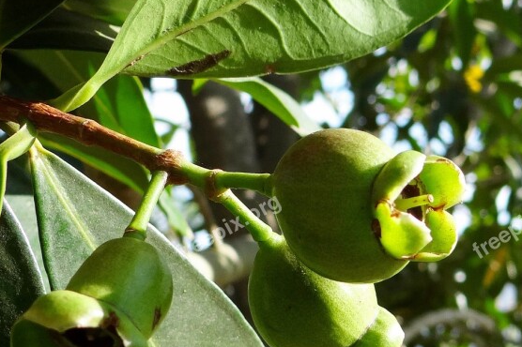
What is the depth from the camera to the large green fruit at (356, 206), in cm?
14.1
